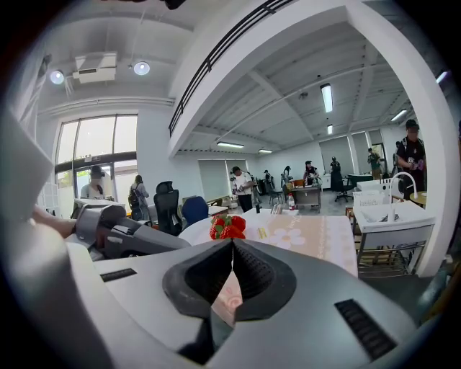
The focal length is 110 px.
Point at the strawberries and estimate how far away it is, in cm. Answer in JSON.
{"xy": [227, 229], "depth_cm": 15.1}
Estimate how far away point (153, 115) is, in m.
3.392
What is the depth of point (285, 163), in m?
4.839
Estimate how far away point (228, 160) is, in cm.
541.9
